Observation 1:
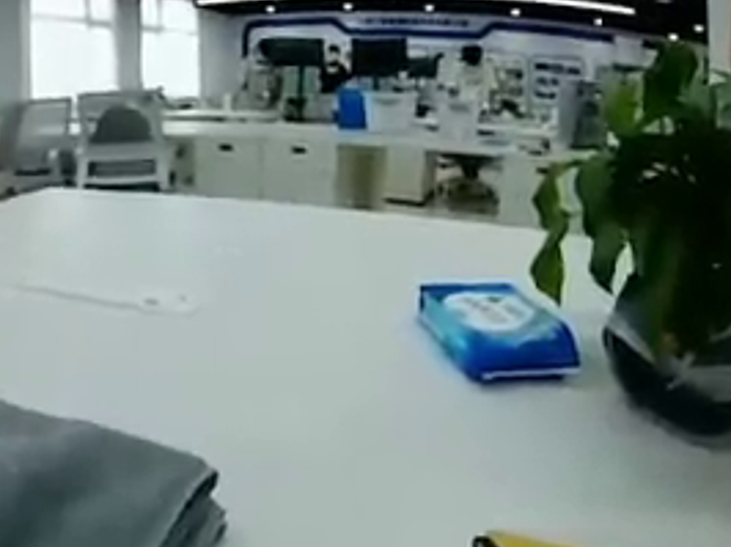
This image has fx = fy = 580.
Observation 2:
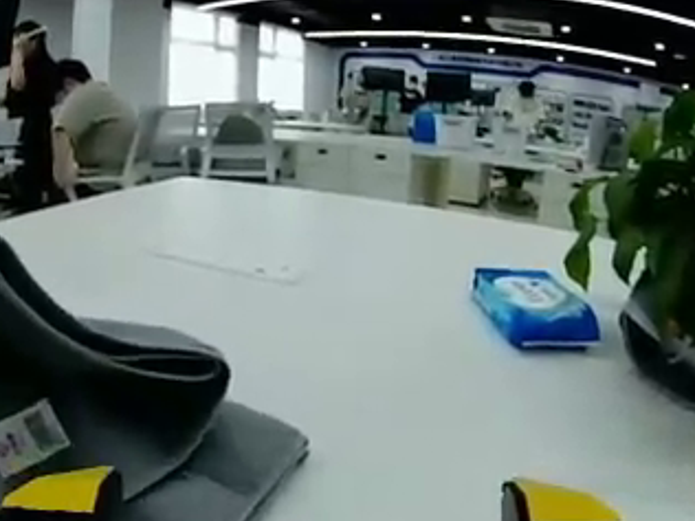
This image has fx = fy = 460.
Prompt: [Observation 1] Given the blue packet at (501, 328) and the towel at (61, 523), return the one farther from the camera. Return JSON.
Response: {"result": "blue packet"}

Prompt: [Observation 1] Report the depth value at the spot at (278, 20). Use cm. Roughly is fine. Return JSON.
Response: {"result_cm": 573}

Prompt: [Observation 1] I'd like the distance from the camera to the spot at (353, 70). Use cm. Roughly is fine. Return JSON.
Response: {"result_cm": 543}

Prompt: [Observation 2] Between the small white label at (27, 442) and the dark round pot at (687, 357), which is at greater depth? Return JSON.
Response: {"result": "dark round pot"}

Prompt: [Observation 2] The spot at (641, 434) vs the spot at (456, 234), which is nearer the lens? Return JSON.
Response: {"result": "spot at (641, 434)"}

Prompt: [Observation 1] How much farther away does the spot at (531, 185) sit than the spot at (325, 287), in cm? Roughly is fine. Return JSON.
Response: {"result_cm": 198}

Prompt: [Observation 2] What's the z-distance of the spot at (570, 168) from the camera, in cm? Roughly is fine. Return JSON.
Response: {"result_cm": 262}

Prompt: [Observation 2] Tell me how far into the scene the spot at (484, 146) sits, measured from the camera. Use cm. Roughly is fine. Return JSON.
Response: {"result_cm": 326}

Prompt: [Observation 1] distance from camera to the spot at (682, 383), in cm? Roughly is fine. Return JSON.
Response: {"result_cm": 41}

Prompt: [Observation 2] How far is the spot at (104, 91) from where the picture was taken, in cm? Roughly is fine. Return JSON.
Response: {"result_cm": 187}

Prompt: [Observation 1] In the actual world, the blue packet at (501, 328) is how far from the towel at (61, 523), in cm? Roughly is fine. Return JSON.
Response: {"result_cm": 39}

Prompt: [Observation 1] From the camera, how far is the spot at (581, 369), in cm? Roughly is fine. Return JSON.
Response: {"result_cm": 53}

